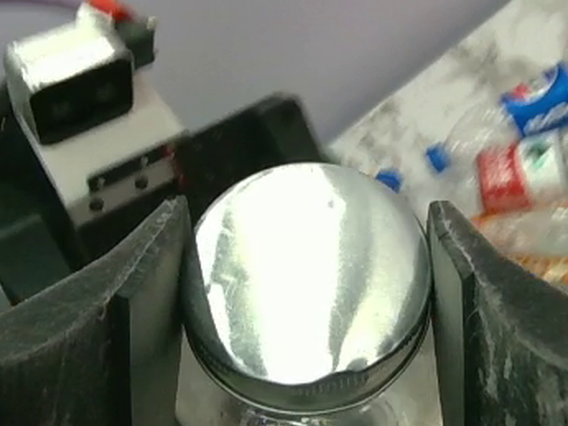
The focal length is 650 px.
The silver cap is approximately 48 millimetres in width.
